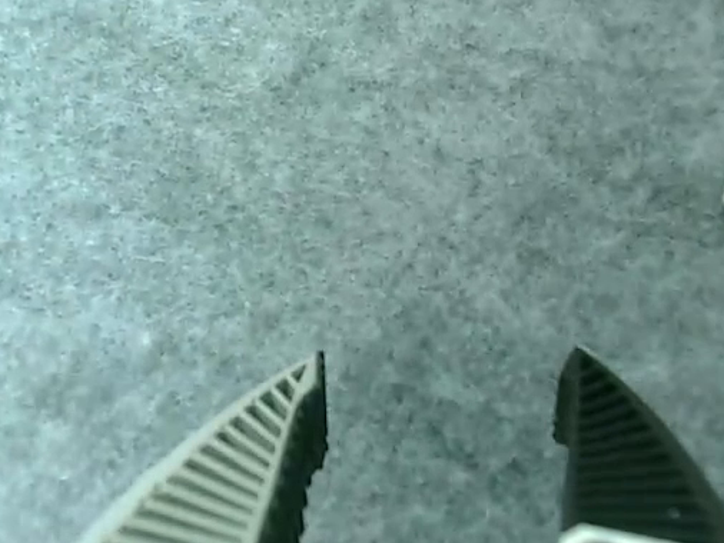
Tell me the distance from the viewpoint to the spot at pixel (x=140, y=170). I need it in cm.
about 16.7 cm

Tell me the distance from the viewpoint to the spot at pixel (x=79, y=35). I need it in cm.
about 17.1 cm

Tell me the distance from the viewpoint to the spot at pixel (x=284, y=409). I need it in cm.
about 10.9 cm

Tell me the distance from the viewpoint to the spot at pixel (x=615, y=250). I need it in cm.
about 16.5 cm

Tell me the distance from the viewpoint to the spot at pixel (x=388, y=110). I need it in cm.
about 17.0 cm

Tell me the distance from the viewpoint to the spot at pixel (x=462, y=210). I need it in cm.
about 16.6 cm

